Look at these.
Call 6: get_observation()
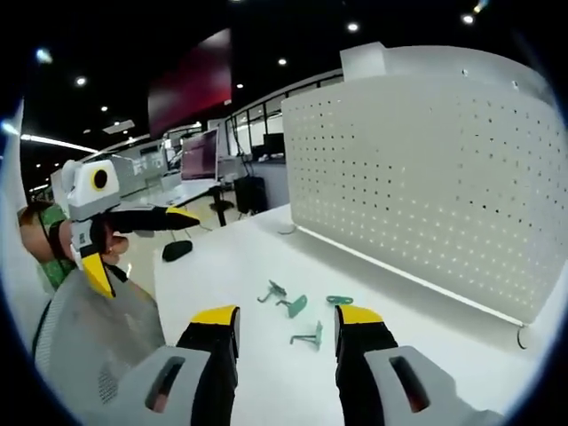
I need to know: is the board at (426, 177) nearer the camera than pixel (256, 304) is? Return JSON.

{"value": true}

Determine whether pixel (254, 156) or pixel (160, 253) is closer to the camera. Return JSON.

{"value": "pixel (160, 253)"}

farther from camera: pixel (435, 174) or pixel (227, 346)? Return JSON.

{"value": "pixel (435, 174)"}

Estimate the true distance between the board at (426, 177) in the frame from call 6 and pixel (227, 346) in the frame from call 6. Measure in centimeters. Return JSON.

{"value_cm": 32.2}

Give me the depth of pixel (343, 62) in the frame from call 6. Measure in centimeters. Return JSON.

{"value_cm": 199.4}

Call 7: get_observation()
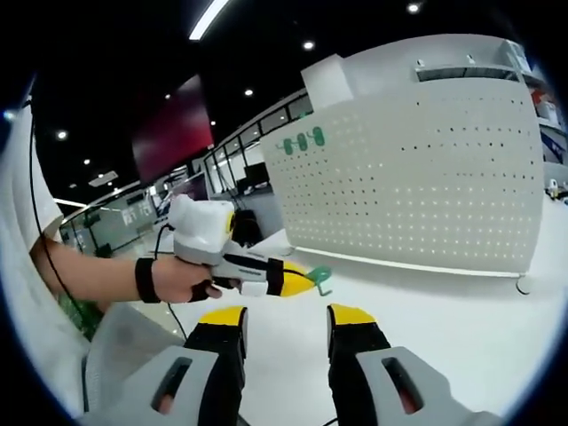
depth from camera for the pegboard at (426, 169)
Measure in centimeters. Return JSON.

{"value_cm": 25.8}

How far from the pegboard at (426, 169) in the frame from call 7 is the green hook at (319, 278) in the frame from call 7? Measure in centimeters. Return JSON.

{"value_cm": 26.6}

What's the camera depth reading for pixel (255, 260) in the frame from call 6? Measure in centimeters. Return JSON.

{"value_cm": 42.7}

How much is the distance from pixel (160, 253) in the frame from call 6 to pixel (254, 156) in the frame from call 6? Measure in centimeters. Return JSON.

{"value_cm": 260.7}

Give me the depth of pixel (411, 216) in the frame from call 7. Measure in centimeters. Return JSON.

{"value_cm": 31.3}

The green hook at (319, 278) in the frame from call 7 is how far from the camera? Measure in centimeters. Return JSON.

{"value_cm": 24.0}

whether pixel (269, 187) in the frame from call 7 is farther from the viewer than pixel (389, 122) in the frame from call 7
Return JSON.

{"value": true}

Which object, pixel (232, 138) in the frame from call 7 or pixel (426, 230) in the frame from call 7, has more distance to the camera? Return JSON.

{"value": "pixel (232, 138) in the frame from call 7"}

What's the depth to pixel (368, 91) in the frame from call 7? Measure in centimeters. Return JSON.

{"value_cm": 207.4}

